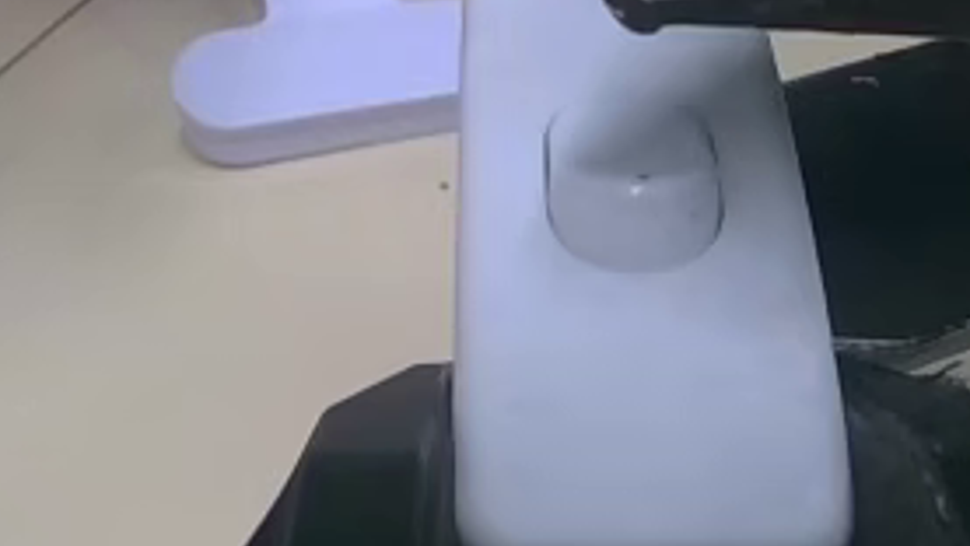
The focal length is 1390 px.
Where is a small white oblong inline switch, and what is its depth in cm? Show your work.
Position in the image: (632, 176)
Endpoints: (548, 189), (719, 189)
Size in pixels = 719 - 548 = 171 px
Actual size ≈ 1.1 cm
Depth = focal length * actual size / size in pixels = 1390 * 1.1 / 171 = 8.9 cm
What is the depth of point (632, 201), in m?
0.089
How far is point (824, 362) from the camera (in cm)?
8.7
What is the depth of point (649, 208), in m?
0.089
